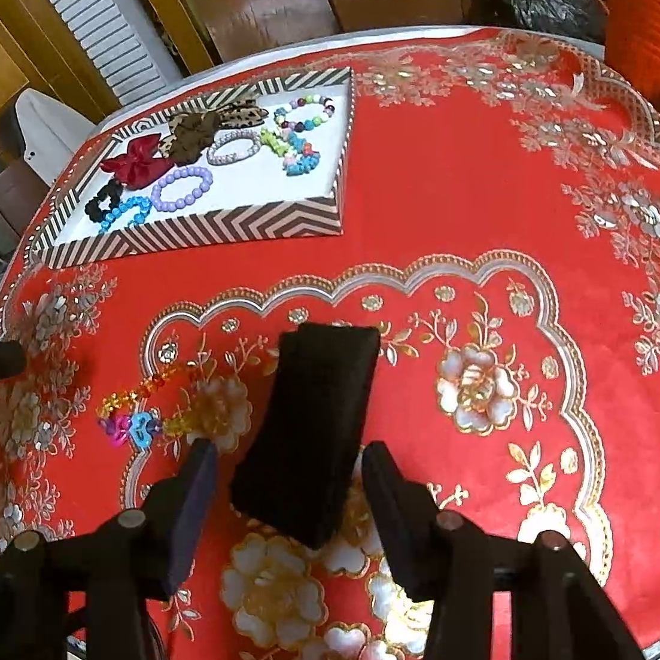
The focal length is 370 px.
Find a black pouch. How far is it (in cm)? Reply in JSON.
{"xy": [294, 478], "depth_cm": 15.6}
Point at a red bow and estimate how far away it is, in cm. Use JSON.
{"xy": [134, 167], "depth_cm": 35.2}
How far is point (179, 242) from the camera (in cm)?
27.4
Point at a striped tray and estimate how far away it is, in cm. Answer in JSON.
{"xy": [313, 216], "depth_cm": 22.4}
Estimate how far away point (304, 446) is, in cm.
16.0
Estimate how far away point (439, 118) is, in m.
0.27
